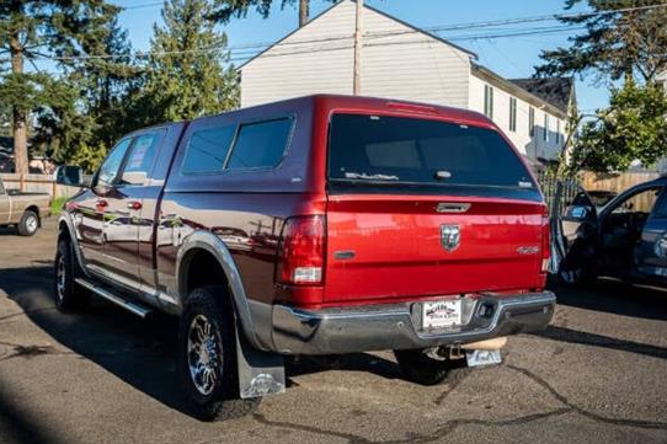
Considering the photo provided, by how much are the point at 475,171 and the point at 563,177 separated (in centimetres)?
1630

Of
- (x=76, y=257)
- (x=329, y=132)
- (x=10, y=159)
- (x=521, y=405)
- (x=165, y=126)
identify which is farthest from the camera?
(x=10, y=159)

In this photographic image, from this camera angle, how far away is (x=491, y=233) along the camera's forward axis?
4.45 meters

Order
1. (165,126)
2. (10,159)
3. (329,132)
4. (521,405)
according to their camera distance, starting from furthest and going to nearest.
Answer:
(10,159) > (165,126) > (521,405) > (329,132)

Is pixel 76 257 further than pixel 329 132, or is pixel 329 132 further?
pixel 76 257

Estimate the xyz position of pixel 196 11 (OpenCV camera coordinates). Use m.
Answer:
(-9.02, -13.84, 45.80)

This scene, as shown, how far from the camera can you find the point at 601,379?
18.8 feet

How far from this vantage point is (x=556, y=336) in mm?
7229

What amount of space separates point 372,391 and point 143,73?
34951 mm

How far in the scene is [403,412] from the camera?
4820 mm

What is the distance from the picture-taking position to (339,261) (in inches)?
152

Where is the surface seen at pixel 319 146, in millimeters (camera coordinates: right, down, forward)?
(-81, -430, 4037)

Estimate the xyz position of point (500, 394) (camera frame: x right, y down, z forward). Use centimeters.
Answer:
(122, 126, 528)

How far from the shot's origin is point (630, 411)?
4935 millimetres

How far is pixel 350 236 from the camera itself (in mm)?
3892

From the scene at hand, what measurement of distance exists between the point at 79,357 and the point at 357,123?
11.1 ft

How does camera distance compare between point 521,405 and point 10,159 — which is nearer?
point 521,405

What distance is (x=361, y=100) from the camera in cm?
441

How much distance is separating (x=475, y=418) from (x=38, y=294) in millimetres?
6412

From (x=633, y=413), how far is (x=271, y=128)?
3091 millimetres

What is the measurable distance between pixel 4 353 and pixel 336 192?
388 cm

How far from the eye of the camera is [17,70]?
115ft

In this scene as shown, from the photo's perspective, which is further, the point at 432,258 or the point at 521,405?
the point at 521,405
